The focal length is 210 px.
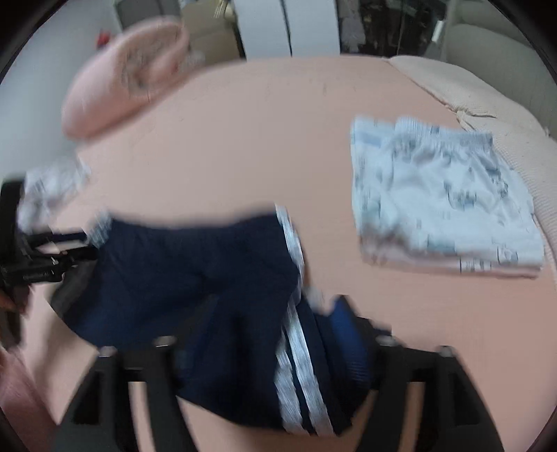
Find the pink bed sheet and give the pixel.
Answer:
(243, 138)

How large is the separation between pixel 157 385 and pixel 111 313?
15.4 cm

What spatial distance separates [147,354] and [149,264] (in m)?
0.126

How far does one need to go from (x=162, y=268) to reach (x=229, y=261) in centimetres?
6.3

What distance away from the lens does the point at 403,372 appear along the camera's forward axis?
0.053 m

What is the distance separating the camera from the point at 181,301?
0.150 metres

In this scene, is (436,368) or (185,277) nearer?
(436,368)

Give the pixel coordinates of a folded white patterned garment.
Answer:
(442, 201)

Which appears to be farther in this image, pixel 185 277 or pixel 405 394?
pixel 185 277

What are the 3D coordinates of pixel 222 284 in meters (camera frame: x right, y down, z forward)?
(-0.040, 0.031, 0.151)

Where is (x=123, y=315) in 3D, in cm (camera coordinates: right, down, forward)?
(-13.5, 6.4, 14.5)

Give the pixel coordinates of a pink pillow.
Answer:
(128,72)

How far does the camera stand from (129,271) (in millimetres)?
167

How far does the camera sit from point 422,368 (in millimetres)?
55

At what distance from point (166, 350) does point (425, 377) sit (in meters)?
0.099

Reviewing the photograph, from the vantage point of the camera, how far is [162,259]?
0.554 feet

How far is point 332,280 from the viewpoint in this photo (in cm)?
15.5

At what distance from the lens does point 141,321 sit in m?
0.144

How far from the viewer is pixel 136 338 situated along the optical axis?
0.137 meters
